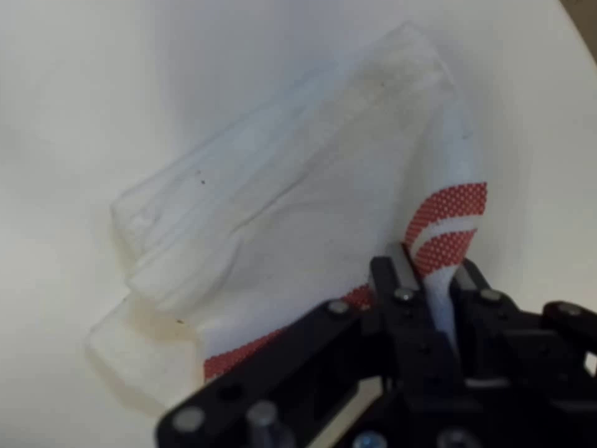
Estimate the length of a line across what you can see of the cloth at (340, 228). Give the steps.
True span ≈ 17.9 cm
Endpoints: (102, 360), (478, 153)
Apparent span = √((478 − 102)² + (360 − 153)²) = 429 px
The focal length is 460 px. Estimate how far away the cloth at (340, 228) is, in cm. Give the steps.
Distance = focal length × true span / apparent span = 460 × 17.9 / 429 = 19.2 cm
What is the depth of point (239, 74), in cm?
17.9
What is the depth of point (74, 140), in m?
0.173
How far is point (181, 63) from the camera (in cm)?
17.3
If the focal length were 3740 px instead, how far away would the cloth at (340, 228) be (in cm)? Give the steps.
Distance = focal length × true span / apparent span = 3740 × 17.9 / 429 = 156.1 cm
